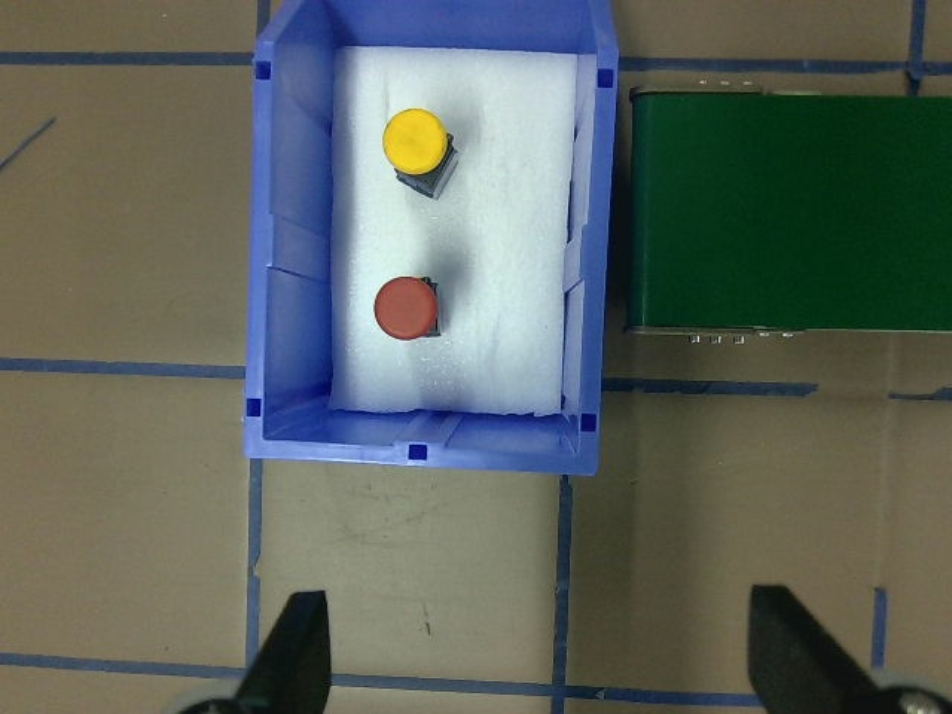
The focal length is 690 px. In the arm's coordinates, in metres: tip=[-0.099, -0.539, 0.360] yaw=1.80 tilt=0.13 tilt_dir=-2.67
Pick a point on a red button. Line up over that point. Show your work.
Red button: at (405, 305)
Going straight down, the gripper lands at: (519, 466)
Gap right in the image ≈ -0.065 m
Gap up in the image ≈ 0.094 m
Image right, in the arm's axes = (cos(yaw), sin(yaw)) = (cos(1.80), sin(1.80)) = (-0.227, 0.974)
Image up, in the arm's axes = (-sin(yaw), cos(yaw)) = (-0.974, -0.227)
Move = gap right × image right + gap up × image up = -0.065 × (-0.227, 0.974) + 0.094 × (-0.974, -0.227) = (-0.077, -0.085) m
Goal = tip + move = (-0.099, -0.539) + (-0.077, -0.085) = (-0.176, -0.624) m
Distance to move = √((-0.077)² + (-0.085)²) = 0.115 m
Lined up before moving (within 0.02 m)? 0.115 ≥ 0.02, so no
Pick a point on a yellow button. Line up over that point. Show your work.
Yellow button: at (414, 134)
Going straight down, the gripper lands at: (519, 466)
Gap right in the image ≈ -0.058 m
Gap up in the image ≈ 0.196 m
Image right, in the arm's axes = (cos(yaw), sin(yaw)) = (cos(1.80), sin(1.80)) = (-0.227, 0.974)
Image up, in the arm's axes = (-sin(yaw), cos(yaw)) = (-0.974, -0.227)
Move = gap right × image right + gap up × image up = -0.058 × (-0.227, 0.974) + 0.196 × (-0.974, -0.227) = (-0.178, -0.101) m
Goal = tip + move = (-0.099, -0.539) + (-0.178, -0.101) = (-0.277, -0.640) m
Distance to move = √((-0.178)² + (-0.101)²) = 0.205 m
Lined up before moving (within 0.02 m)? 0.205 ≥ 0.02, so no
